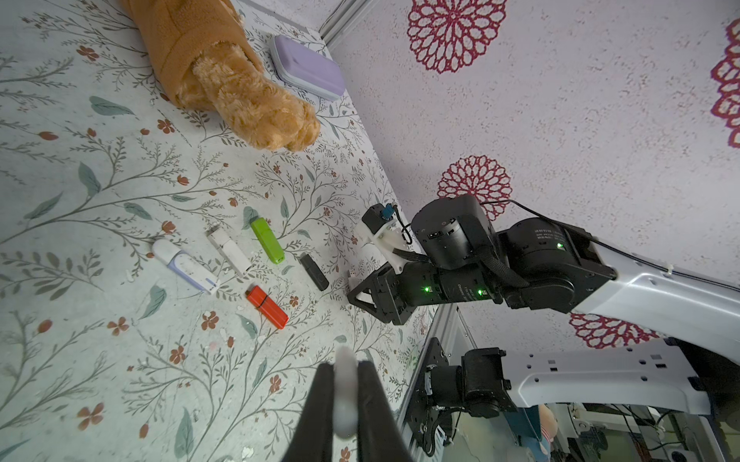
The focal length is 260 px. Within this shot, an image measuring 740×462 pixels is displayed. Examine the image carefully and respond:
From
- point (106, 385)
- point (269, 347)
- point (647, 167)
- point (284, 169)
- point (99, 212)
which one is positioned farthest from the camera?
point (647, 167)

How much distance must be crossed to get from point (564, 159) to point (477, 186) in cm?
18.2

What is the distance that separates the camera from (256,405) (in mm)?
266

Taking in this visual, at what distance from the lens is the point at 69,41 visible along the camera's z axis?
0.25 metres

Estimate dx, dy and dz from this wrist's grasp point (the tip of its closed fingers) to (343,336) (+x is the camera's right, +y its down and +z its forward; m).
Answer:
(-0.013, 0.101, 0.293)

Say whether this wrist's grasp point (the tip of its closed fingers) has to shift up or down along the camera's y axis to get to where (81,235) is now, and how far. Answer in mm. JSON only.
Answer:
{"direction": "up", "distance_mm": 45}

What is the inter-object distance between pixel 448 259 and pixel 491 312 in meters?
0.62

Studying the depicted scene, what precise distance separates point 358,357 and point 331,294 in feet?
0.33

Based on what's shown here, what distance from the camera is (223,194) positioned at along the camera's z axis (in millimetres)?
320

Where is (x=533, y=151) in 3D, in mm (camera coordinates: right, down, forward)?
(423, -168, 599)

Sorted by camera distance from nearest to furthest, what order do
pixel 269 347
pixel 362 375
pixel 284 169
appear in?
pixel 362 375 < pixel 269 347 < pixel 284 169

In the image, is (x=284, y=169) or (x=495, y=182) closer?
(x=284, y=169)

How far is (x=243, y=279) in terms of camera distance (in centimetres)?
30.2

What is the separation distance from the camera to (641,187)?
0.54 m

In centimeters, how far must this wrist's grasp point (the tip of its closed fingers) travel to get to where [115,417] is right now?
21.3

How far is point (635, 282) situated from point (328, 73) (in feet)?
1.85

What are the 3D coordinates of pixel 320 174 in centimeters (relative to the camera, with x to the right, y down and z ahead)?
(-5.9, -9.5, 48.3)

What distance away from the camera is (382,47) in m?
0.68

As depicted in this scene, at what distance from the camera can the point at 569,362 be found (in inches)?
14.80

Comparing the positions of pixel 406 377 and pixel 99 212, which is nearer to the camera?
pixel 99 212

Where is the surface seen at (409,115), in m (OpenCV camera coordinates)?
(0.154, -0.287, 0.699)

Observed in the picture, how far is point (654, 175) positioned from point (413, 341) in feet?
1.91

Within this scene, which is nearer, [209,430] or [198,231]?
[209,430]

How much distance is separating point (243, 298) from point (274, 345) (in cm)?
6.4

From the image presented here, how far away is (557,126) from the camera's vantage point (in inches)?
22.33

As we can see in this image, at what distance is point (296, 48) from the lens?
48.0 cm

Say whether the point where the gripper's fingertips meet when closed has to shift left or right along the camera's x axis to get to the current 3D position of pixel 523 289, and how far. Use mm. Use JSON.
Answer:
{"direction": "right", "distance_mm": 175}
